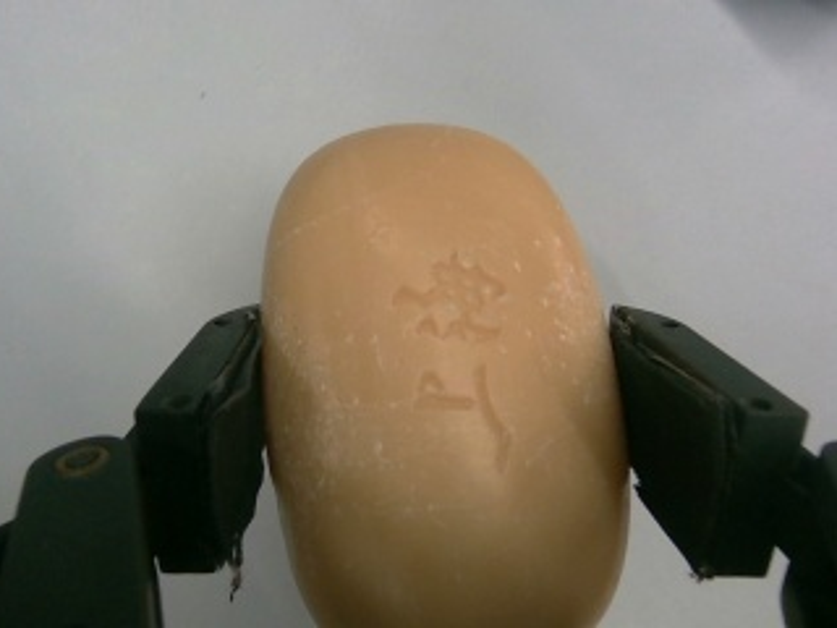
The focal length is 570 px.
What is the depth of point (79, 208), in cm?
16.5
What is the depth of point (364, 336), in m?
0.078
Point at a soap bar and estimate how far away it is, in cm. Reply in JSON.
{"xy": [443, 425], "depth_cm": 7.3}
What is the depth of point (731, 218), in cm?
18.8
